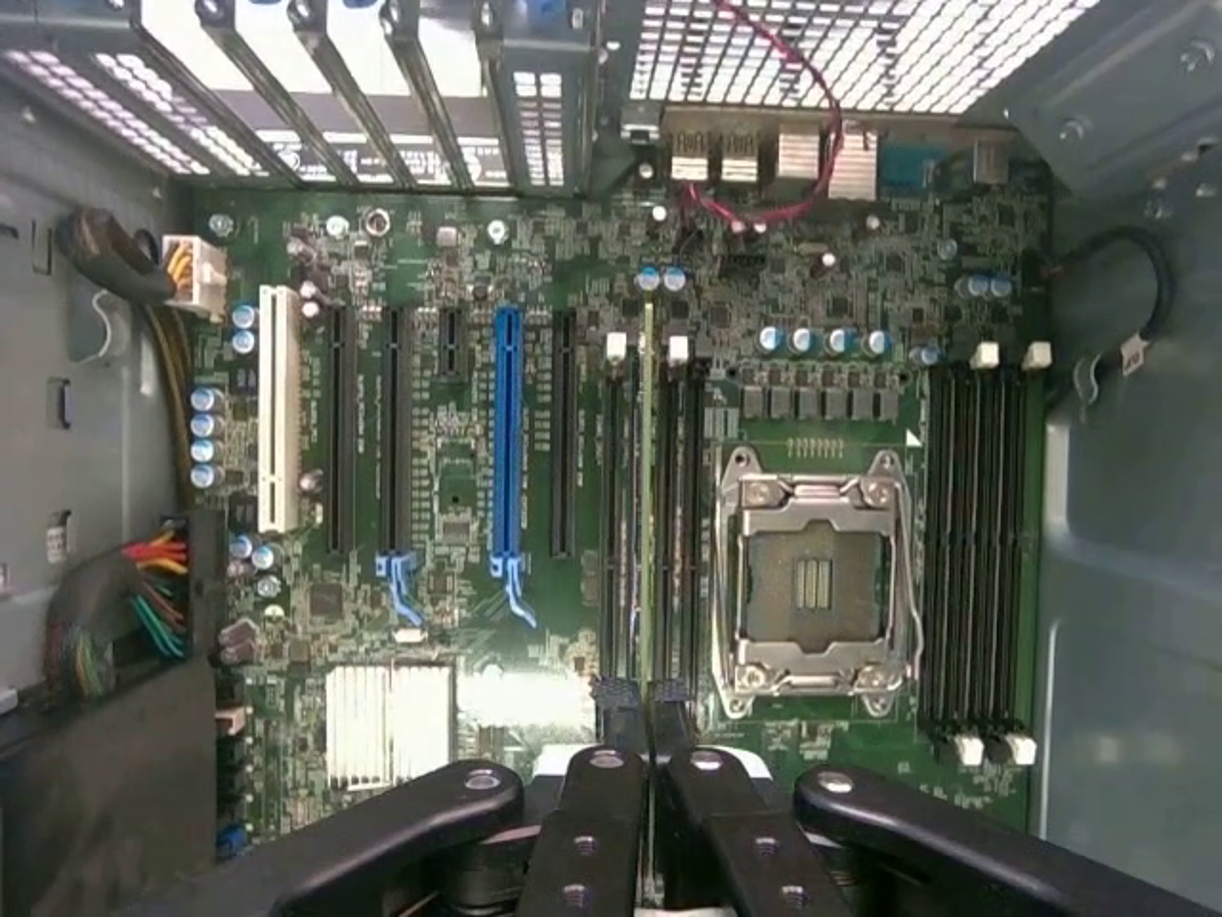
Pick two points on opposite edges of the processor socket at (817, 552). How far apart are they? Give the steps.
Physical size ~ 8.3 cm
Opposite edges: (817, 474), (817, 694)
Size in the image = 694 - 474 = 220 px
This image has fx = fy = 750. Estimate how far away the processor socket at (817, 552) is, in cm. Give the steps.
Depth = focal length * physical size / size in the image = 750 * 8.3 / 220 = 28.3 cm
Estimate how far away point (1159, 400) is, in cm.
23.8
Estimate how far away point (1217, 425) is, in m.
0.215
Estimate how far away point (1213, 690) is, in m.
0.215
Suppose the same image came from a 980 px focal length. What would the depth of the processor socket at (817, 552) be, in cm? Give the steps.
Depth = focal length * physical size / size in the image = 980 * 8.3 / 220 = 37.0 cm
